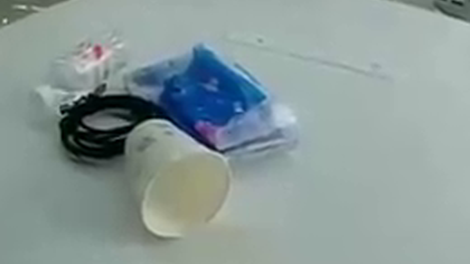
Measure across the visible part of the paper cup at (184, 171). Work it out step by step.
Actual size: about 7.0 cm
Endpoints: (132, 188), (225, 159)
Apparent size = sqrt((225 - 132)^2 + (188 - 159)^2) = 97 px
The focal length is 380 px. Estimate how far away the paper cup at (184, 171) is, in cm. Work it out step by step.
Distance from the camera = focal length * actual size / apparent size = 380 * 7.0 / 97 = 27.4 cm
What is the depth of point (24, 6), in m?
3.393
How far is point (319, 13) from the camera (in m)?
0.792
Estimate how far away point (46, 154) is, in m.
0.356
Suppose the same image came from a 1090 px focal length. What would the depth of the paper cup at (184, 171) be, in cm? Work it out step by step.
Distance from the camera = focal length * actual size / apparent size = 1090 * 7.0 / 97 = 78.7 cm
